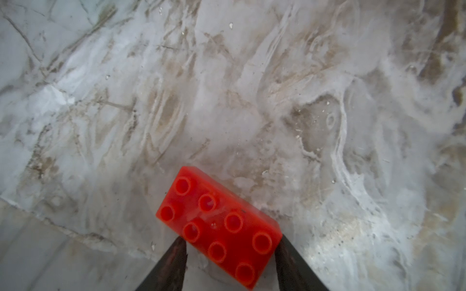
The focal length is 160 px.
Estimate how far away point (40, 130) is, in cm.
13.4
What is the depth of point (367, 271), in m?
0.090
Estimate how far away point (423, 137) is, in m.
0.092
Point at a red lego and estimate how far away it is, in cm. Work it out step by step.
Pixel: (235, 234)
Edges: (168, 191), (268, 259)
Size in the image = √((268 - 168)² + (259 - 191)²) = 121 px
Actual size ≈ 6.1 cm
Distance = focal length · actual size / size in the image = 160 · 6.1 / 121 = 8.1 cm
